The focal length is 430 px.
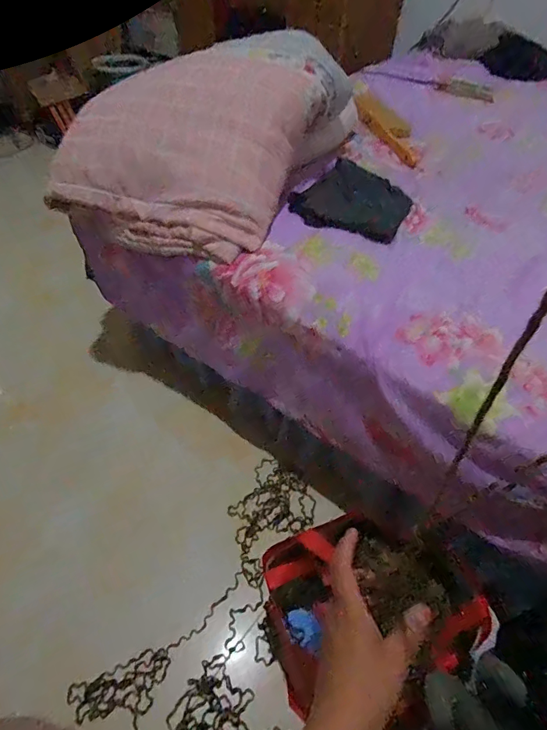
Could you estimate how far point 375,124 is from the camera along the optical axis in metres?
1.029

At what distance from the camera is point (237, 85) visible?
0.711m

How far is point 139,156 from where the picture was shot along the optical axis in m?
0.734

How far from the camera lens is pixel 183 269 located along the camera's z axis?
2.508 feet

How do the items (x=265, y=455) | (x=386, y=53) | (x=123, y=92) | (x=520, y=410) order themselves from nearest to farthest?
(x=520, y=410) → (x=123, y=92) → (x=265, y=455) → (x=386, y=53)

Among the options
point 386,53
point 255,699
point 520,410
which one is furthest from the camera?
point 386,53

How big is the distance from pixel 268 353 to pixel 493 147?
840 millimetres

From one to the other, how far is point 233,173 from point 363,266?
26.4 centimetres

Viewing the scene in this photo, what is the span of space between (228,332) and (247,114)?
1.198ft

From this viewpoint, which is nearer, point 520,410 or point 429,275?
point 520,410

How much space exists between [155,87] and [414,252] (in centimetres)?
50.9

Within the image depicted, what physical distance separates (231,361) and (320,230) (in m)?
0.297

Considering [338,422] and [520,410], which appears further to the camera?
[338,422]

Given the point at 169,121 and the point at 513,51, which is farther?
the point at 513,51

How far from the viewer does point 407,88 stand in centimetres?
125.8

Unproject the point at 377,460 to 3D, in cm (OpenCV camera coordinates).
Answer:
(16.7, 15.4, 69.3)

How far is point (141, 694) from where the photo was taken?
25.29 inches

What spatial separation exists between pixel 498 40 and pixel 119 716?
6.564 ft

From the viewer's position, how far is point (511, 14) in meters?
1.536

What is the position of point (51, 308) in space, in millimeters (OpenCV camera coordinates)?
(-677, -171, 1316)

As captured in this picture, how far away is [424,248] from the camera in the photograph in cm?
72.9

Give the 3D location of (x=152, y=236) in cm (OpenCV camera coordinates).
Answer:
(-21.0, -22.3, 74.8)

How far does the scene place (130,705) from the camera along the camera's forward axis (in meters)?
0.629
